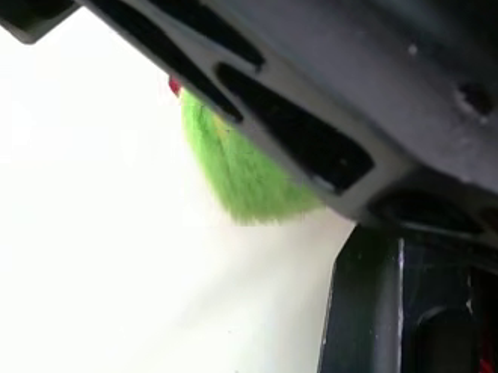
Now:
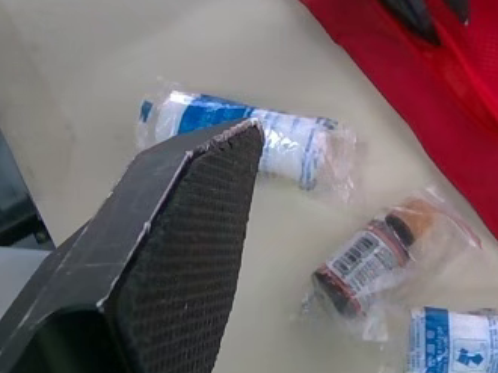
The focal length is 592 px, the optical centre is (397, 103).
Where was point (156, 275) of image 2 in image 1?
on the gripper
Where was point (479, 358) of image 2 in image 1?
out of view
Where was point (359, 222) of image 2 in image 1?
out of view
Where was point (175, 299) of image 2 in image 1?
on the gripper
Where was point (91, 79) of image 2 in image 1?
out of view
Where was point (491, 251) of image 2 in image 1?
out of view
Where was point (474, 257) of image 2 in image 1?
out of view
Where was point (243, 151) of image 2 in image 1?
on the gripper
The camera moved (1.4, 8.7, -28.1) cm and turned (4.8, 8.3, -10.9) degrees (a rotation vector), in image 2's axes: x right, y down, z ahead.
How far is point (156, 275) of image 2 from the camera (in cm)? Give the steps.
Match in image 1: it moves with the camera, so can't triangulate
Depth ≈ 6.4 cm
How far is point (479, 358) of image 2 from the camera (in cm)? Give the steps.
Match in image 1: out of view, so can't triangulate
Depth ≈ 24.7 cm
